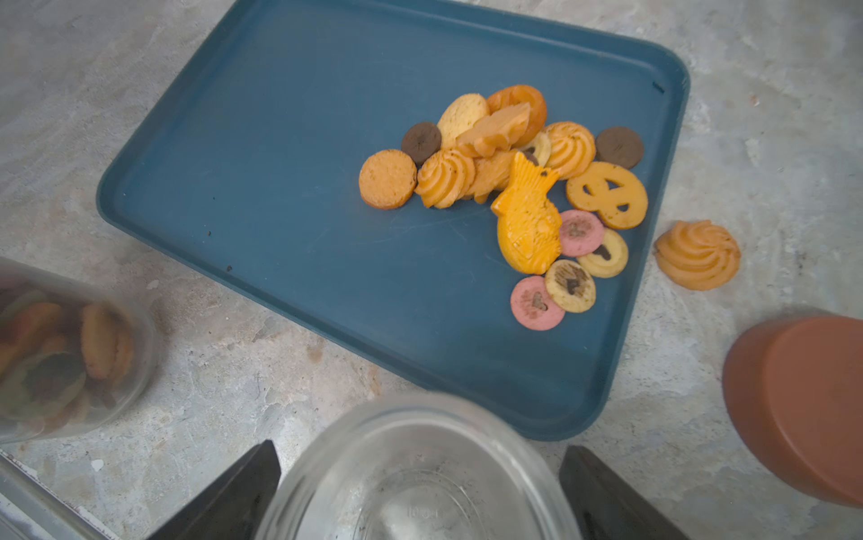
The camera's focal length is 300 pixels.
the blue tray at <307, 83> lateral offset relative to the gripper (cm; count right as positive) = -9.6
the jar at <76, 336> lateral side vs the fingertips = left
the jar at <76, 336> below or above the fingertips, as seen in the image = above
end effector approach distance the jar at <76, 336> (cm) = 7.2
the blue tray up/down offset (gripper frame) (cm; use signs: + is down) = -11.7
